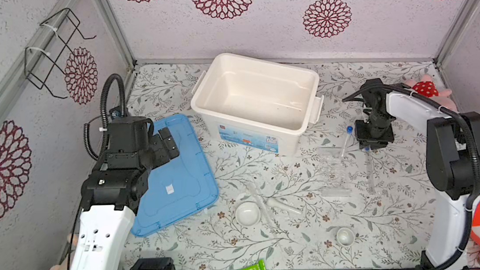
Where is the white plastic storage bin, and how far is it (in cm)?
(240, 102), 111.6 cm
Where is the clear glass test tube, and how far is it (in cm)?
(274, 203), 88.4 cm
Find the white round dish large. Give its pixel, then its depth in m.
(248, 213), 0.865 m
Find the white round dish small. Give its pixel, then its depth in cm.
(345, 236), 82.9 cm
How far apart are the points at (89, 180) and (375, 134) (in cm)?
67.6
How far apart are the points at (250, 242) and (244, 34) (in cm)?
69.4
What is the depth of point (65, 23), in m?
0.848
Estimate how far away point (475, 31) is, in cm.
109.2
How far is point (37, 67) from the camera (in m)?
0.736
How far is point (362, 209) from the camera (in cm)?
88.5
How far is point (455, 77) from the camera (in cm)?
124.9
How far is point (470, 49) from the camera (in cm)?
112.2
